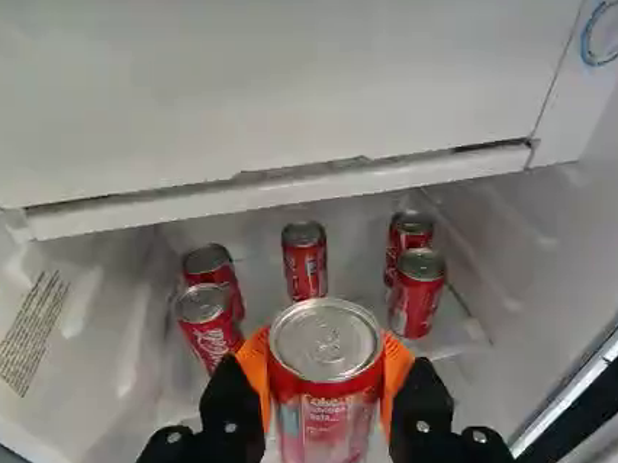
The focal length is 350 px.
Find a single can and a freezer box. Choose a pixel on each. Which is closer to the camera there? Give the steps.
Single can: pixel (305, 263), depth ≈ 42.5 cm
Freezer box: pixel (289, 67), depth ≈ 17.3 cm
Comparison: 17.3 < 42.5
Closer to the camera: freezer box
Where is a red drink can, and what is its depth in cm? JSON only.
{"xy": [327, 402], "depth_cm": 15.0}
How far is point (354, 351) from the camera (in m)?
0.15
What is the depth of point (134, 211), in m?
0.21
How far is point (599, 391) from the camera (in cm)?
30.0
